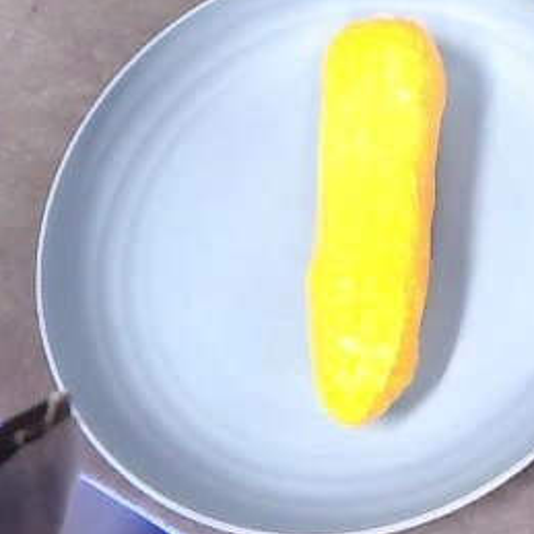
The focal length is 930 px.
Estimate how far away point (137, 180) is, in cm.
33.3
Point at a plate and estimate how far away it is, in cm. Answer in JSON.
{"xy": [180, 213], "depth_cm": 32.8}
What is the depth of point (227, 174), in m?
0.330
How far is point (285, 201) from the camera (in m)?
0.321
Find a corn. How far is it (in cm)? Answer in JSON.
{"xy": [386, 87], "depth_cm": 28.6}
